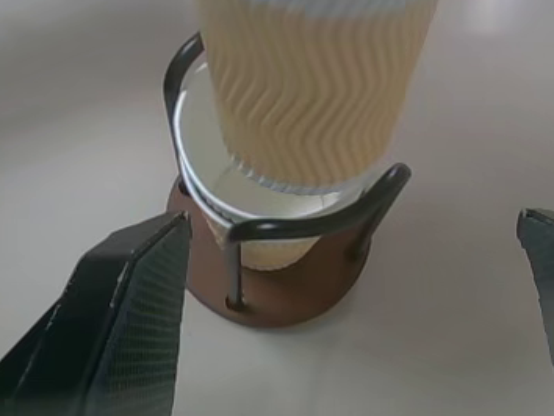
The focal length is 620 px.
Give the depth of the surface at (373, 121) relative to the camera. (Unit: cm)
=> I'd estimate 17.9 cm.
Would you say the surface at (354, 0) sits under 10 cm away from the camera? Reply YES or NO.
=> NO
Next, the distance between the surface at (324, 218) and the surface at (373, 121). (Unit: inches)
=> Approximately 1.8 in.
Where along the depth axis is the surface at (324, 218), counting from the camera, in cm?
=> About 21.3 cm.
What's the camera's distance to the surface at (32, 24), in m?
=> Roughly 0.349 m from the viewpoint.
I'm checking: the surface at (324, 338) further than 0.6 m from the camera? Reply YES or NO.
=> NO
